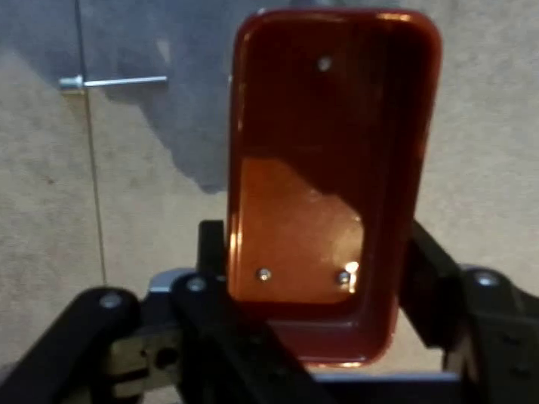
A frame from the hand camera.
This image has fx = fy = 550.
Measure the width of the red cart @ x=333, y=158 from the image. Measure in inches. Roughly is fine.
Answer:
2 inches
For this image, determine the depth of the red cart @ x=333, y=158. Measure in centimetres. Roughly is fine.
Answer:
It's 14 centimetres away.
